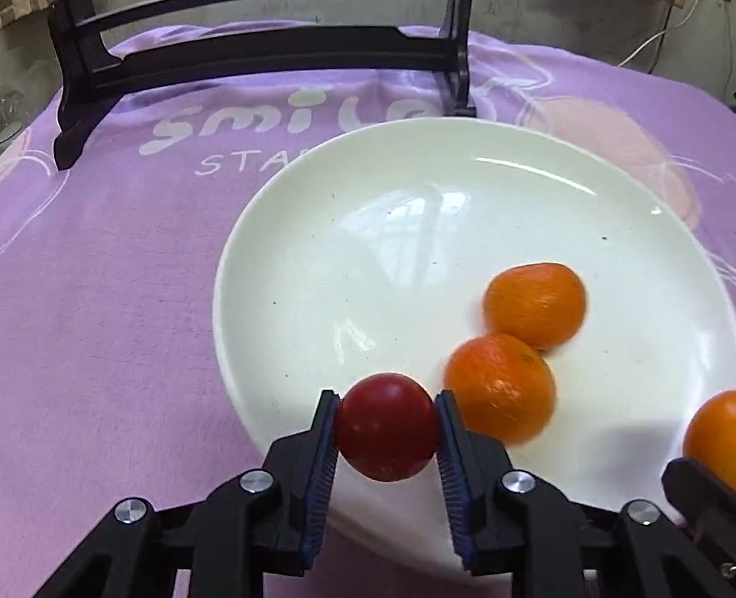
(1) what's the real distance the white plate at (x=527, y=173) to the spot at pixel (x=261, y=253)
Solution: 170 mm.
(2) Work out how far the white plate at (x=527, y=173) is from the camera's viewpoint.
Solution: 242 mm.
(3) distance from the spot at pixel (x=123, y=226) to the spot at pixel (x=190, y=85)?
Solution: 190 mm.
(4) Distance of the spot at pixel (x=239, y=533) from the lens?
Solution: 64 mm.
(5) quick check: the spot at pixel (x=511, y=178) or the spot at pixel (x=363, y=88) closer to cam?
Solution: The spot at pixel (x=511, y=178).
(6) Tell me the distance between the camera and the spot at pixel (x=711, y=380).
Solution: 147 mm.
